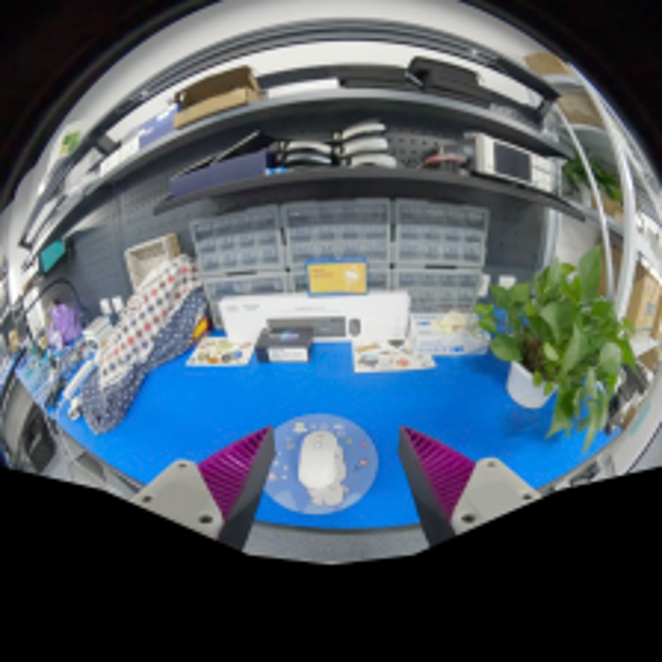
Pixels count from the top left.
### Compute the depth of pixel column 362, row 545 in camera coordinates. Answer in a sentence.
The depth of pixel column 362, row 545 is 81.6 cm.

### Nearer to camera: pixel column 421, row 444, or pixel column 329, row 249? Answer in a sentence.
From the camera's viewpoint, the closer of pixel column 421, row 444 and pixel column 329, row 249 is pixel column 421, row 444.

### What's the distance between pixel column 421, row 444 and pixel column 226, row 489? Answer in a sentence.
Going straight from pixel column 421, row 444 to pixel column 226, row 489 covers 9.8 cm.

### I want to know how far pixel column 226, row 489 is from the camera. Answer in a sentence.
Relative to the camera, pixel column 226, row 489 sits at a depth of 8.1 cm.

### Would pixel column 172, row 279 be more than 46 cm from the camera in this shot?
Yes.

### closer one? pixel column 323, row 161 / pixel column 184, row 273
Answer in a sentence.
When pixel column 323, row 161 and pixel column 184, row 273 are compared by distance to the camera, the closer is pixel column 323, row 161.

